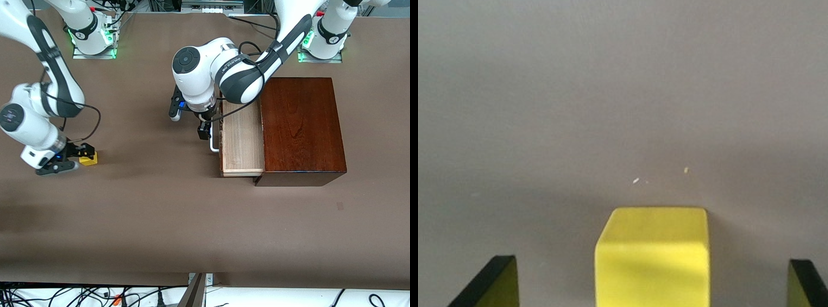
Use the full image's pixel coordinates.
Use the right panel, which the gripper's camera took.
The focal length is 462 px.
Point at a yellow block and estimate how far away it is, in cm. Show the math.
Position in the image: (653, 279)
Opposite edges: (594, 279), (709, 279)
Apparent span = 709 - 594 = 115 px
True span ~ 5.1 cm
Distance = focal length * true span / apparent span = 462 * 5.1 / 115 = 20.5 cm
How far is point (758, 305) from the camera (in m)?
0.250
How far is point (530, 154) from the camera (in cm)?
24.7
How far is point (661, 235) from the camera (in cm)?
21.1
